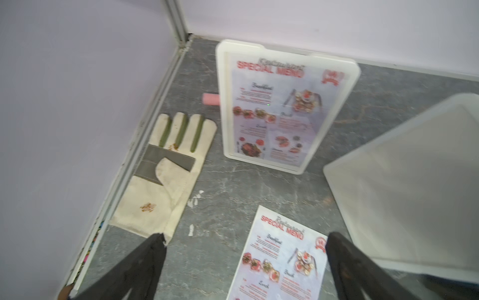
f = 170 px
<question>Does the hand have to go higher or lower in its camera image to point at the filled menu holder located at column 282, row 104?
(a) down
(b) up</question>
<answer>(b)</answer>
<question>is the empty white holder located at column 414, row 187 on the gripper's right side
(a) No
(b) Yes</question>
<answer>(b)</answer>
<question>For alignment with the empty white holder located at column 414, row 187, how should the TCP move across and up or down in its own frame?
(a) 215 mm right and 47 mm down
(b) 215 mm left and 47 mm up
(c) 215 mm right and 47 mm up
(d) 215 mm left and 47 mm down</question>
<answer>(a)</answer>
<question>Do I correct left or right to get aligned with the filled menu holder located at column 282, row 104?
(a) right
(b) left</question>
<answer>(a)</answer>
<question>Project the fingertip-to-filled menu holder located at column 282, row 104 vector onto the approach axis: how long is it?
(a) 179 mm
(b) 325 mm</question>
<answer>(a)</answer>
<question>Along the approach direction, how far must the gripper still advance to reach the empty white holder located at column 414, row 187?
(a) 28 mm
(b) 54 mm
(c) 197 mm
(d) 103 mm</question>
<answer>(d)</answer>
